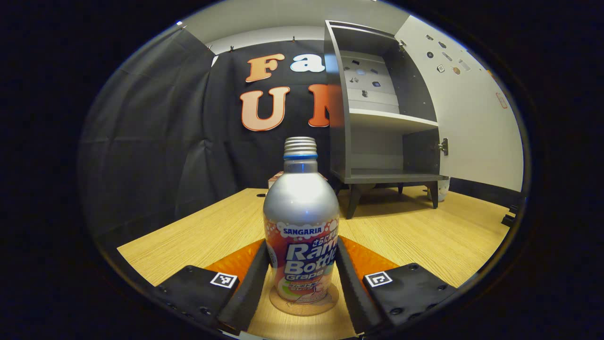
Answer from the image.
Q: Compute the depth of the spot at pixel (235, 64) in camera coordinates.
A: 0.767 m
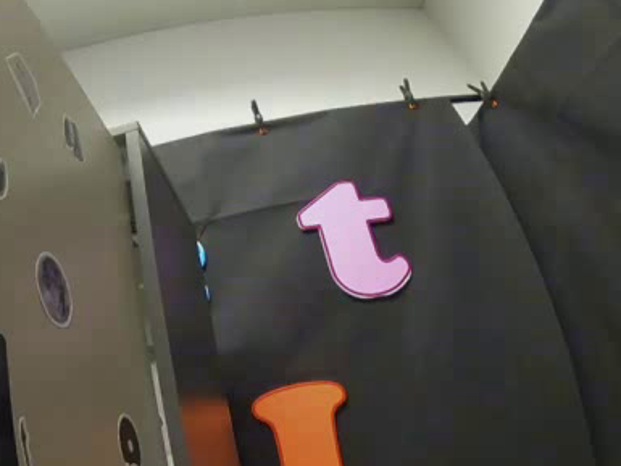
Q: Compute the depth of the spot at pixel (452, 149) in camera coordinates.
A: 1.031 m
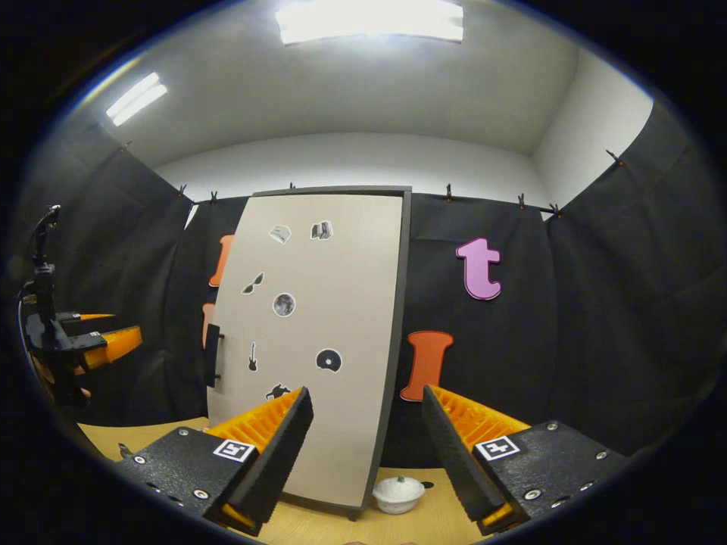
Q: Compute the depth of the spot at pixel (260, 365) in camera coordinates.
A: 0.419 m
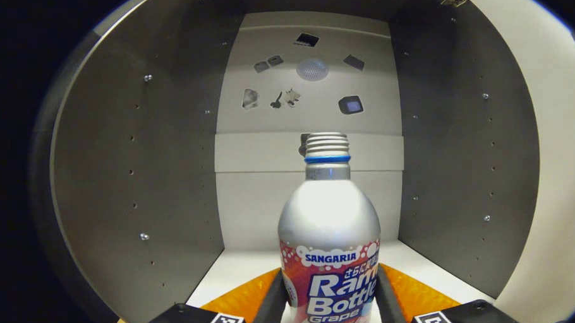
Q: Compute the depth of the spot at pixel (268, 299) in camera coordinates.
A: 0.088 m
